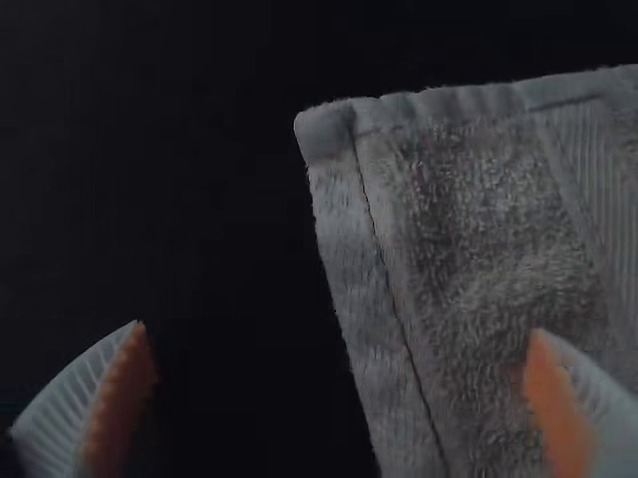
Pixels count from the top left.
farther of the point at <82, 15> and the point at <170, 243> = point at <82, 15>
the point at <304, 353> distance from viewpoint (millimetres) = 128
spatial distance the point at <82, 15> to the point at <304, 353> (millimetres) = 142
